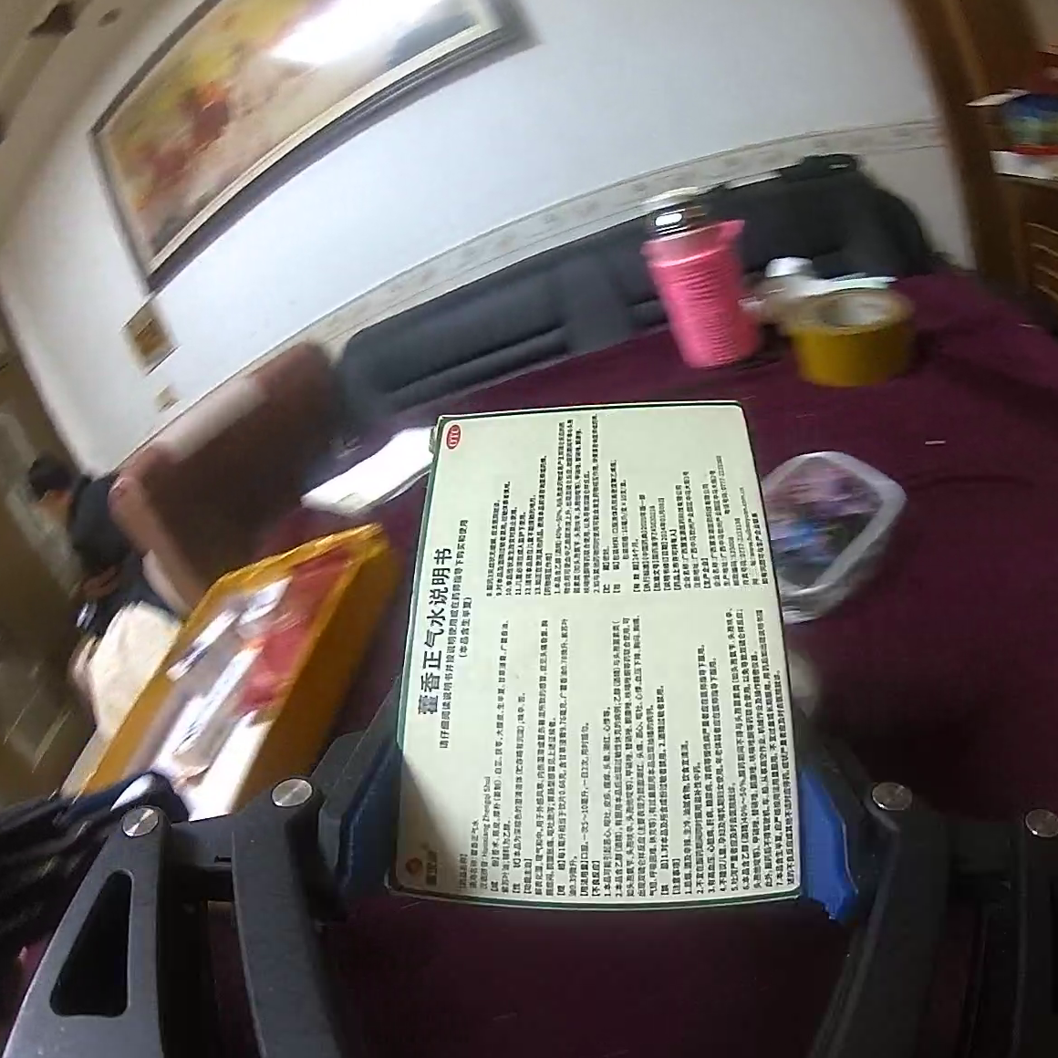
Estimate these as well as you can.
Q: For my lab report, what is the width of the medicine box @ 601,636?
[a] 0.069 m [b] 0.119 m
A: [a] 0.069 m
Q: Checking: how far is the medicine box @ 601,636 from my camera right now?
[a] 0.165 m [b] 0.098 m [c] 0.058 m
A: [b] 0.098 m
